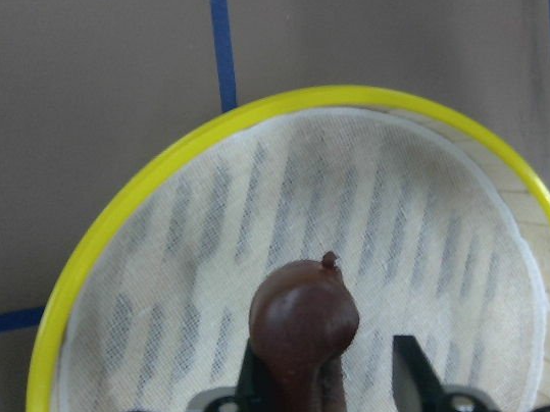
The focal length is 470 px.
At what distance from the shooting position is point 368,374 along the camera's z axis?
24.5 centimetres

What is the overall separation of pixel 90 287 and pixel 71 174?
92mm

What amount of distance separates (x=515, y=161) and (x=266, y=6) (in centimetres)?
16.6

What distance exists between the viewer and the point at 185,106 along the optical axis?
0.900 feet

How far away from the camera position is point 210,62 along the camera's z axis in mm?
275

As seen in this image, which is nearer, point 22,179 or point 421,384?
point 421,384

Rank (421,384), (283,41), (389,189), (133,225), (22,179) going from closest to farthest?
(421,384)
(133,225)
(389,189)
(22,179)
(283,41)

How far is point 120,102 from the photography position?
26.7 cm

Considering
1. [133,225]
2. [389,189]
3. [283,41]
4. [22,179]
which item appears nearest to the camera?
[133,225]

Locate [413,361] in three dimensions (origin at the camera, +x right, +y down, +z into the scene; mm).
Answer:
(40, 45, 137)

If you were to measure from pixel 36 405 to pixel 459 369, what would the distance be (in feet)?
0.660

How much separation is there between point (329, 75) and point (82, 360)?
0.206 metres

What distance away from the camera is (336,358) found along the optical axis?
149 millimetres

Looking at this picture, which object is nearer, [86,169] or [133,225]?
[133,225]

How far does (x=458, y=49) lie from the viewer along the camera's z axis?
0.310m

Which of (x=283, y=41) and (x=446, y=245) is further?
(x=283, y=41)

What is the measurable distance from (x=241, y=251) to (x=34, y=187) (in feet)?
0.404

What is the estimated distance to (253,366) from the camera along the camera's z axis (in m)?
0.138

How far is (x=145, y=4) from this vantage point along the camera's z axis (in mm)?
264

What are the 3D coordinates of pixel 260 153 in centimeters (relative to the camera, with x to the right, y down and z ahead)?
(-0.7, -2.4, 21.8)

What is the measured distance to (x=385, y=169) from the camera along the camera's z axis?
0.235m

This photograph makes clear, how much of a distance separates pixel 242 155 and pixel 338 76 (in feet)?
0.364

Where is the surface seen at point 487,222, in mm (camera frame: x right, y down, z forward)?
(111, 9, 242)
